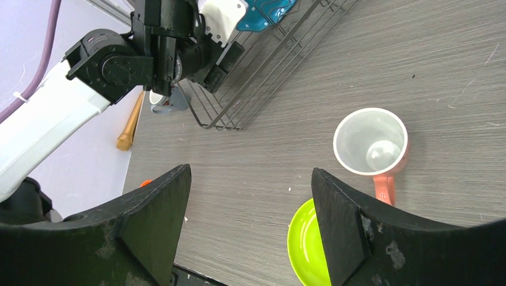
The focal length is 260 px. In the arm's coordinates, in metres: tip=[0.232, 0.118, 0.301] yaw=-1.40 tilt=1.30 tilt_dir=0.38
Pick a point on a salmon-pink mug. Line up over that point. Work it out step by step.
Salmon-pink mug: at (371, 143)
Where the gripper would land: (373, 210)
Offset right in the image ≈ 0.013 m
Offset up in the image ≈ 0.095 m
Image right, in the arm's axes = (cos(yaw), sin(yaw)) = (cos(-1.40), sin(-1.40)) = (0.170, -0.985)
Image up, in the arm's axes = (-sin(yaw), cos(yaw)) = (0.985, 0.170)
Move = offset right · image right + offset up · image up = 0.013 · (0.170, -0.985) + 0.095 · (0.985, 0.170) = (0.096, 0.003) m
Goal = tip + move = (0.232, 0.118) + (0.096, 0.003) = (0.328, 0.121) m
Length of the move = √(0.096² + 0.003²) = 0.096 m
Lined up already (within 0.02 m)? 0.096 ≥ 0.02, so no
